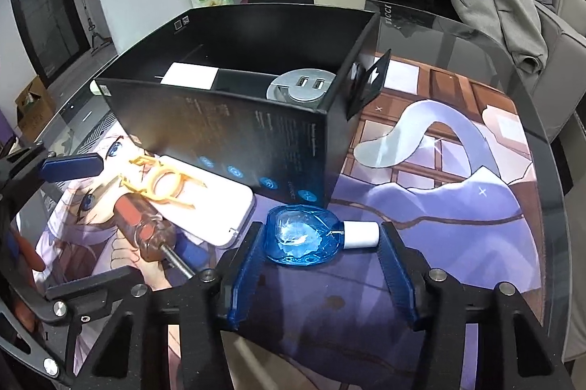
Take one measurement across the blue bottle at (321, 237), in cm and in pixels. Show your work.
Actual size: about 2.7 cm
Opposite edges: (321, 208), (321, 262)
Size in pixels = 262 - 208 = 54 px
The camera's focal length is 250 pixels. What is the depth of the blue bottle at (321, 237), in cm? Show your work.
Distance from the camera = focal length * actual size / size in pixels = 250 * 2.7 / 54 = 12.5 cm
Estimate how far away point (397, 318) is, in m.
0.101
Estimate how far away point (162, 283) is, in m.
0.107
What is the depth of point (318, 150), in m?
0.091
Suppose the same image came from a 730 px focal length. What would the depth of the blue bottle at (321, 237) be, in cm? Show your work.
Distance from the camera = focal length * actual size / size in pixels = 730 * 2.7 / 54 = 36.5 cm
